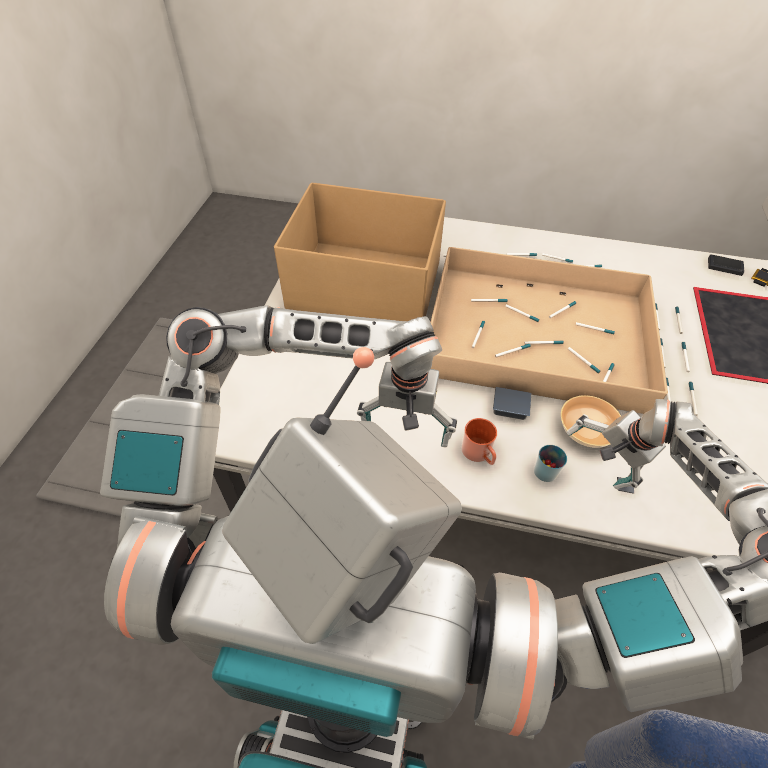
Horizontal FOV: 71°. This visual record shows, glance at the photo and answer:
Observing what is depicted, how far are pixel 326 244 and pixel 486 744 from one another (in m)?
1.848

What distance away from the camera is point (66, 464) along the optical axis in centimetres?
233.8

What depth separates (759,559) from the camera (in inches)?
27.77

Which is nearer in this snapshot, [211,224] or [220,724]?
[220,724]

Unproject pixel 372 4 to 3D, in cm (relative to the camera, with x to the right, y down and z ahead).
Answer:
(-5.7, -188.7, 269.4)

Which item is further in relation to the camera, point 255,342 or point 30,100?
point 30,100

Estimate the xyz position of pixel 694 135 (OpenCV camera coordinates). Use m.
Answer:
(1.621, -1.297, 2.828)

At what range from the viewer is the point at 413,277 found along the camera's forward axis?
5.556 feet

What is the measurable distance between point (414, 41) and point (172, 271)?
1.833m

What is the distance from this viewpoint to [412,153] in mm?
3234

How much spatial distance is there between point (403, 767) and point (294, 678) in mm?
918

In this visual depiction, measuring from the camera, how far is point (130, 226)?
2.946 m

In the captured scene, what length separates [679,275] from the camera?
6.818 ft

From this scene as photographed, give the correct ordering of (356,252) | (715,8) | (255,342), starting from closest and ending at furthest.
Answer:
1. (255,342)
2. (356,252)
3. (715,8)

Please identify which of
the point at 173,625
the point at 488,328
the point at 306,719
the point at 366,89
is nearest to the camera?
the point at 173,625

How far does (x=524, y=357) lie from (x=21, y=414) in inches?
86.32

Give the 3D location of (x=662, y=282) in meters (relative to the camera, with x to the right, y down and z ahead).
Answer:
(1.054, -0.384, 2.051)

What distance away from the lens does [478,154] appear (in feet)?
10.342

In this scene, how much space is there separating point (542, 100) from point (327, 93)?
1.187 m

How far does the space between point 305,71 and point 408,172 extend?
798 millimetres

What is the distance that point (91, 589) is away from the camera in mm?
2031

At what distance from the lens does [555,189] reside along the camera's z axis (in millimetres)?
3212

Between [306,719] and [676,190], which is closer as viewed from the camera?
[306,719]
